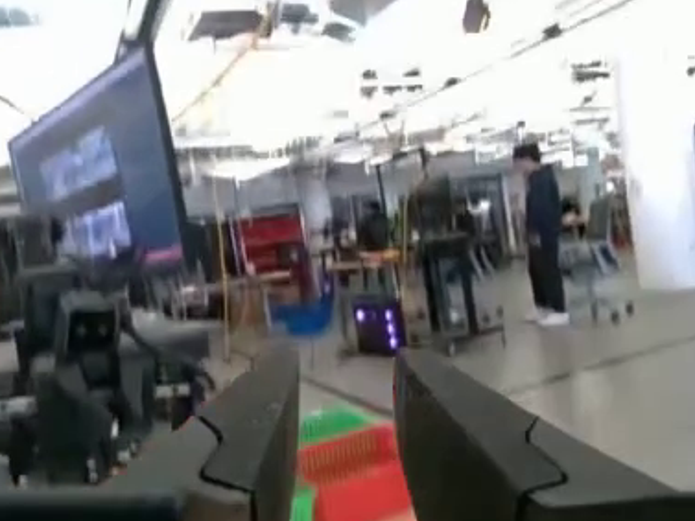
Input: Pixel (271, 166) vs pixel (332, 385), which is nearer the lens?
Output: pixel (332, 385)
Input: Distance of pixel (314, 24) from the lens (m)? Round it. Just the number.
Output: 5.1
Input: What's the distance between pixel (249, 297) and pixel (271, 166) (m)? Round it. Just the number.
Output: 1.3
